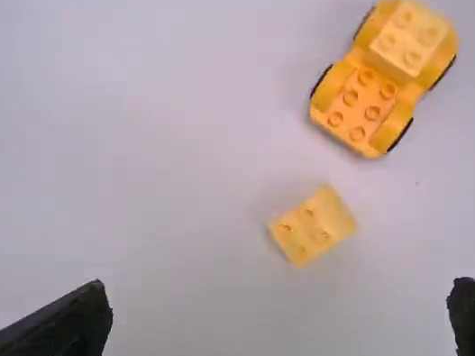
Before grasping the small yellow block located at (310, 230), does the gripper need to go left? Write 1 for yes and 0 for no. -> 0
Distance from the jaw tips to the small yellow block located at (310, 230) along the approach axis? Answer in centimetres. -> 10.2 cm
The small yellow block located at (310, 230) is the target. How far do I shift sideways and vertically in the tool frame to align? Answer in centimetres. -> right by 1.8 cm, down by 5.0 cm
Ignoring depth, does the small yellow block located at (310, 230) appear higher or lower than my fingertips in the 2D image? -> higher
